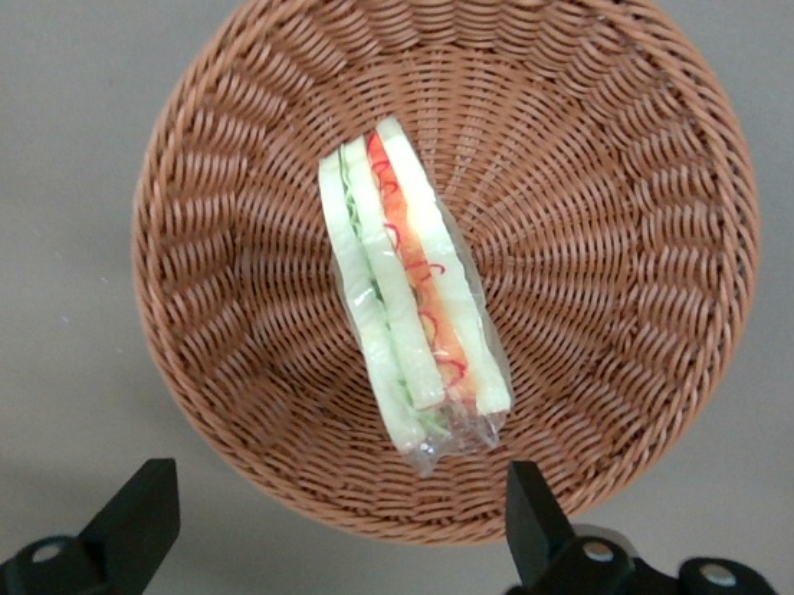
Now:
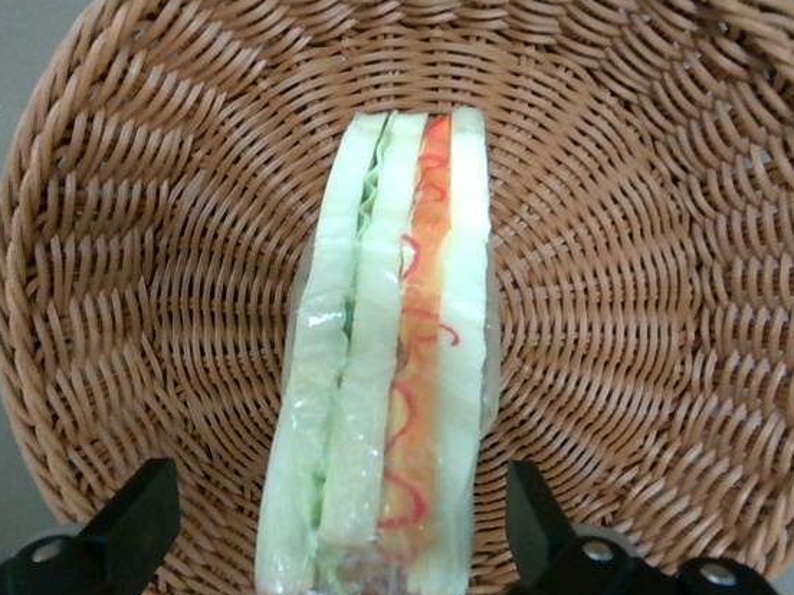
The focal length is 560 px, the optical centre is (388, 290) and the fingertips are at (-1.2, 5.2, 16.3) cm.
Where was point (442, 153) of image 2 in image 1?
[383, 158]
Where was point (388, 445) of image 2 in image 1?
[432, 346]
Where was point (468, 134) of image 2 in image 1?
[393, 138]
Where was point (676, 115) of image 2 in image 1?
[586, 81]
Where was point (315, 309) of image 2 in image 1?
[355, 294]
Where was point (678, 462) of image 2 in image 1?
[635, 339]
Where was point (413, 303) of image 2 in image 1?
[409, 261]
